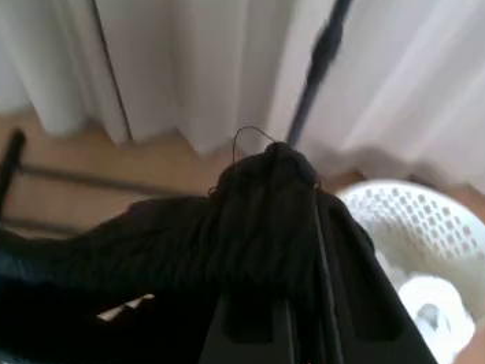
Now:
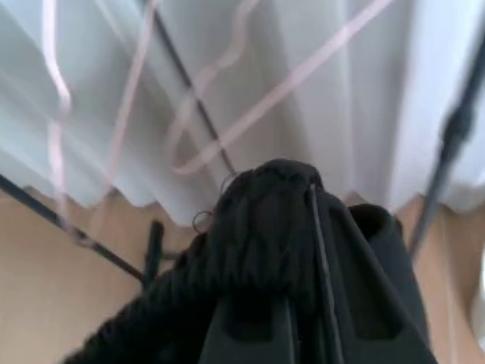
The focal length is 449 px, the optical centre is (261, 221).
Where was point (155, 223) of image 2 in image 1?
[16, 132]
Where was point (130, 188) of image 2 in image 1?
out of view
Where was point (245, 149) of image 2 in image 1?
[130, 62]
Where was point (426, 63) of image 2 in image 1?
[316, 8]
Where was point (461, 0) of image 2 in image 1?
out of view
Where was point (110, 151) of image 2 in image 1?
out of view
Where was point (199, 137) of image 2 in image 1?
[82, 32]
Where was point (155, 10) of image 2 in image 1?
out of view
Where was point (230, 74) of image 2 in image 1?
out of view
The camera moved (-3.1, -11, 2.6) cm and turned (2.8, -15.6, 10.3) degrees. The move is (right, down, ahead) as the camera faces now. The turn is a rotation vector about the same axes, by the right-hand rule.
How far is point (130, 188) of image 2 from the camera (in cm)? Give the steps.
Same point in image 1: out of view, so can't triangulate
Depth by eye ≈ 133.5 cm
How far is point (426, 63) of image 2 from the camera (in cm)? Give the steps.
Same point in image 1: (316, 8)
Lens distortion: small
Corrected for the turn = (316, 8) rotated by (-2.8, 15.6, -10.3) degrees = (404, 4)
Shift in y = 4 − 63 = -59 px
Pixels from centre = 4 − 221 = -217 px
Depth = (focal length × move down − pixels from centre × move ahead) / shift = (449 × (-11) − (-217) × 2.6) / (-59) = (-4939 − (-564.2)) / (-59) = -4374.8 / (-59) = 74.1 cm
